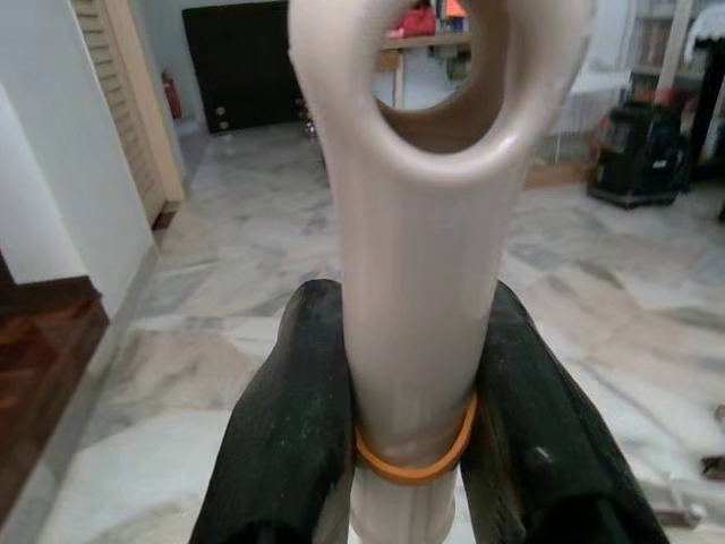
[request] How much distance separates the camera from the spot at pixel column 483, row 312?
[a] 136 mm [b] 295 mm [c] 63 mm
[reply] [c] 63 mm
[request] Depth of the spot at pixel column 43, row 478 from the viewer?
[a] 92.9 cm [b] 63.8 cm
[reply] [a] 92.9 cm
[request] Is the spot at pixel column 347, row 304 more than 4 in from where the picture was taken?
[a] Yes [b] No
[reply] [b] No
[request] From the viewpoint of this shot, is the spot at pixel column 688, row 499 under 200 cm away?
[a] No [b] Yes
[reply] [b] Yes
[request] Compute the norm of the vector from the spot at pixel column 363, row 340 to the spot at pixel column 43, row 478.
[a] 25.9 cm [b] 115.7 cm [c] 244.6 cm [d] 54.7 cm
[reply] [b] 115.7 cm
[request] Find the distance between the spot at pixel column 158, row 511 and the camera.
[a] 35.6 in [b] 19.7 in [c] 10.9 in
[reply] [a] 35.6 in
